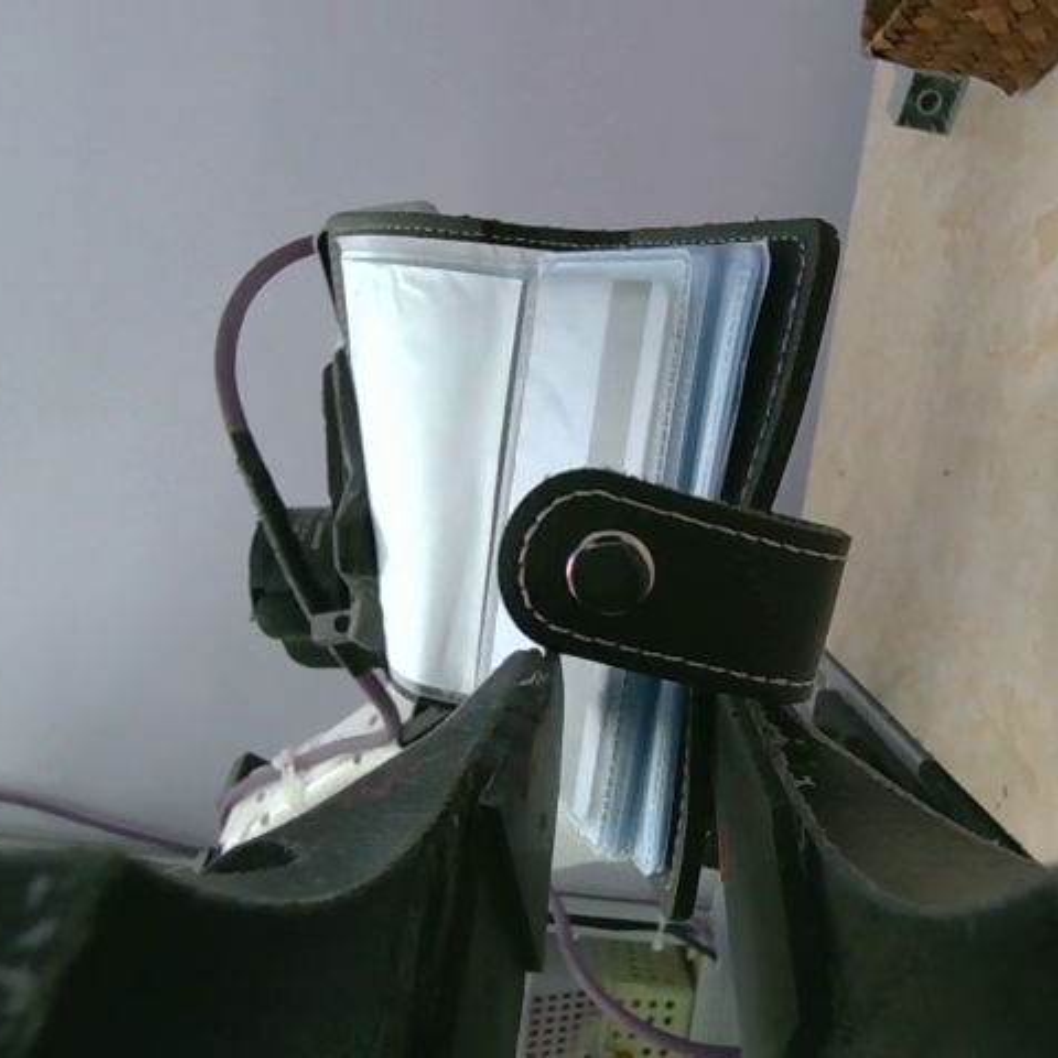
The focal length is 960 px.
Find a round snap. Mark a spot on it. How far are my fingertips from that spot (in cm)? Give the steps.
Where the fingertips would meet: at (629, 667), depth ≈ 14.9 cm
Round snap: at (611, 563), depth ≈ 11.4 cm
Ahead = object depth - fingertip depth = 11.4 - 14.9 = -3.5 cm
Right of the fingertips ≈ -0.1 cm
Down from the fingertips ≈ -1.7 cm
Straight-line distance = √(ahead² + right² + down²) = √((-3.5)² + (-0.1)² + (-1.7)²) = 3.9 cm
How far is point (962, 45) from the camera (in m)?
0.408
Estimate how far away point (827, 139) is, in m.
0.747
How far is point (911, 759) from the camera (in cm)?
48.0
